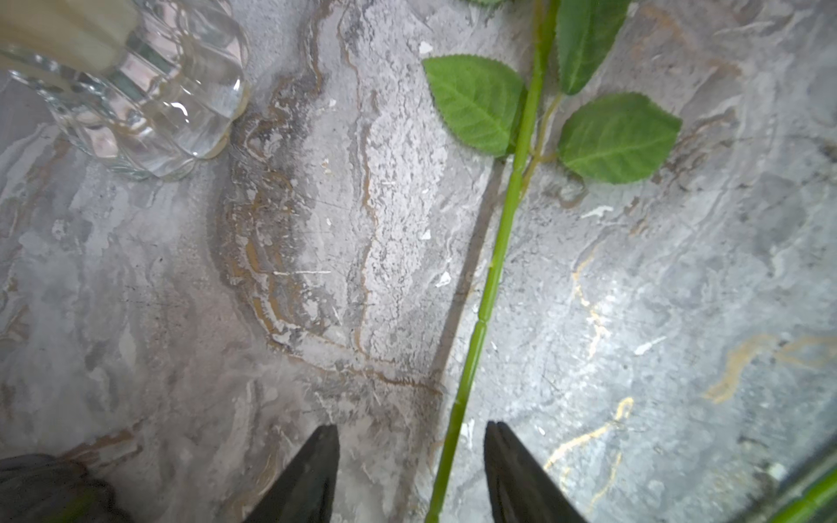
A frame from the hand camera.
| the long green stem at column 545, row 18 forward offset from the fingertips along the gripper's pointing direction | 92mm |
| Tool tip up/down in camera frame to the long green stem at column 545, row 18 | Up |
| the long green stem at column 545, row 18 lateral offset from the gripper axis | Right by 56mm |
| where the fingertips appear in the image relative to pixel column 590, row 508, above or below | Above |
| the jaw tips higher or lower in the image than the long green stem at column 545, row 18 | Lower |
